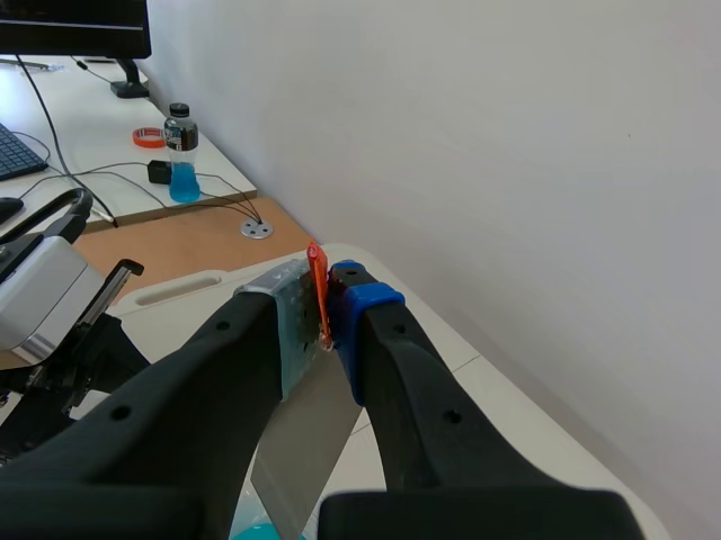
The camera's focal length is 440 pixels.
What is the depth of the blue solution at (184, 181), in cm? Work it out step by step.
Real span ≈ 8.8 cm
Edge pixels: (184, 163), (184, 201)
Span in the image = 201 - 163 = 38 px
Distance from the camera = focal length · real span / span in the image = 440 · 8.8 / 38 = 101.9 cm
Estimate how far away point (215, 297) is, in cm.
53.1
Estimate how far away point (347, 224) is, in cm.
91.2
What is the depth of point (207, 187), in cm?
108.4
